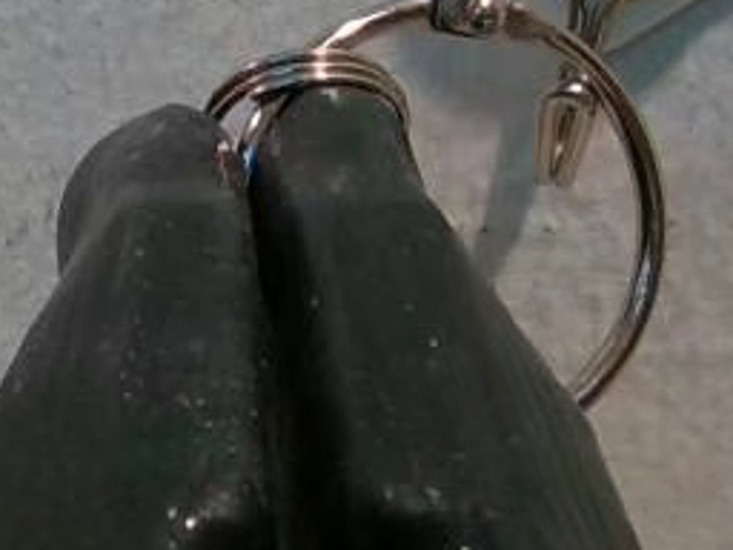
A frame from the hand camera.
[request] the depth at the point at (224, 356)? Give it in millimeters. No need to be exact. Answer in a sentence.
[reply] The point at (224, 356) sits about 64 mm away.
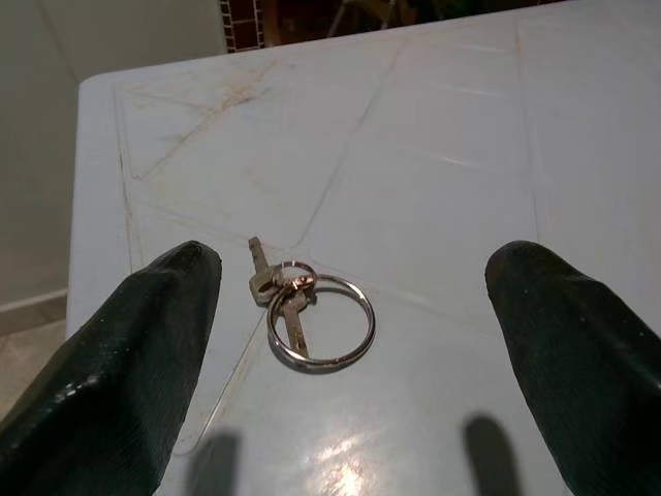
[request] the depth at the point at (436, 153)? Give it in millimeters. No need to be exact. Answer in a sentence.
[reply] The point at (436, 153) sits about 256 mm away.
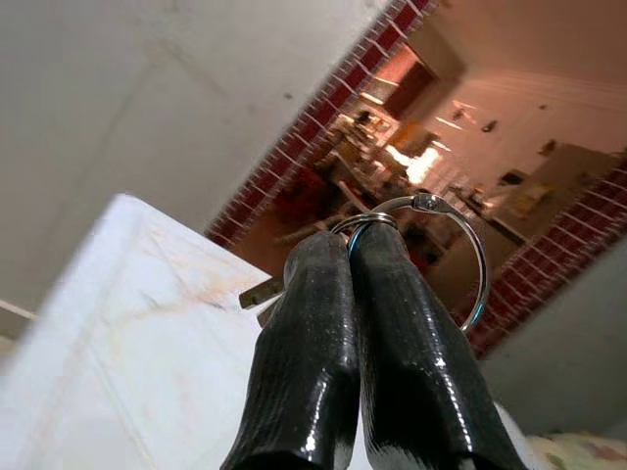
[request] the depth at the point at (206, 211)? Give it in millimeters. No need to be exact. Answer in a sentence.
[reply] The point at (206, 211) sits about 964 mm away.
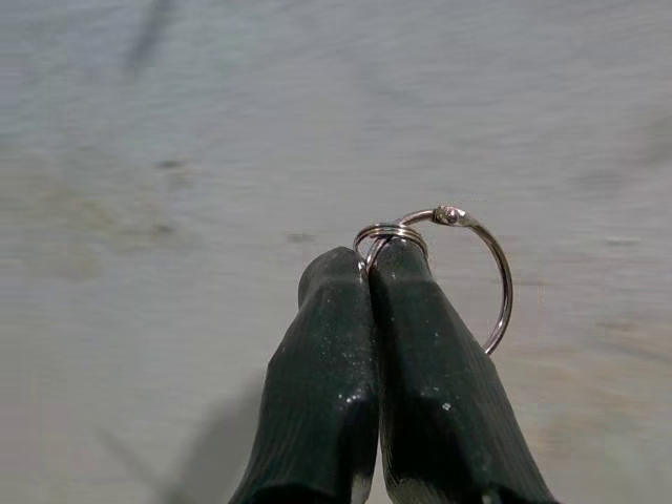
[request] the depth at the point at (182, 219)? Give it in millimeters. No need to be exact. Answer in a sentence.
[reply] The point at (182, 219) sits about 166 mm away.
